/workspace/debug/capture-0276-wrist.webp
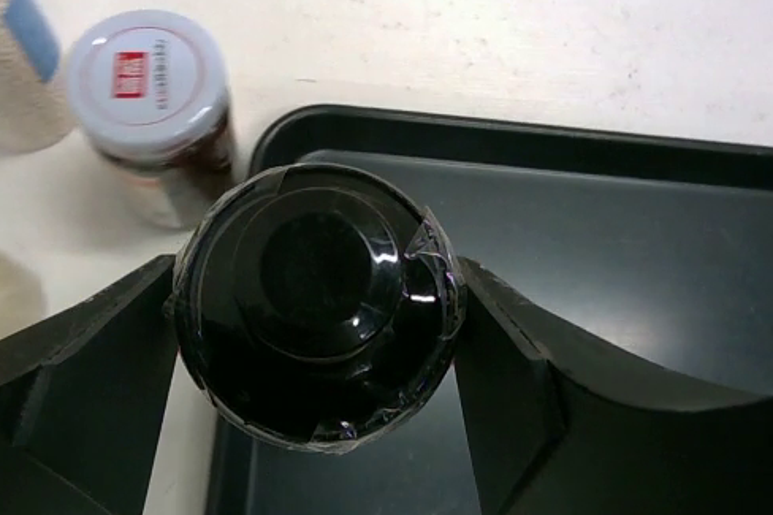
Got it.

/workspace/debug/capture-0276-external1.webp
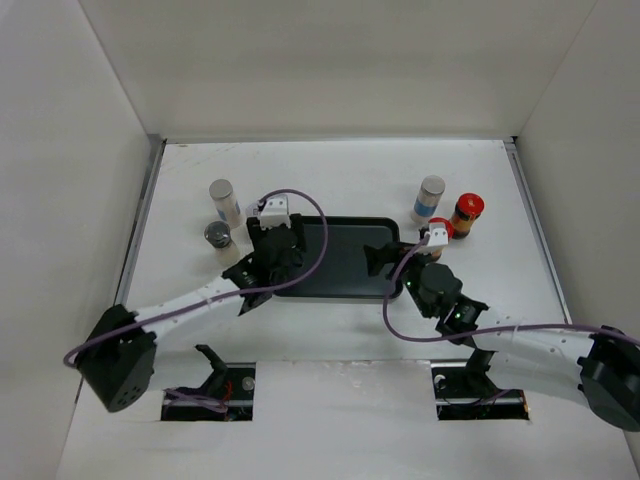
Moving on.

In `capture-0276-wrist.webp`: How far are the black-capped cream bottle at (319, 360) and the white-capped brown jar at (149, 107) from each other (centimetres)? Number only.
14.7
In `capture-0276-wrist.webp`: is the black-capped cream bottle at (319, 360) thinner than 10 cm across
yes
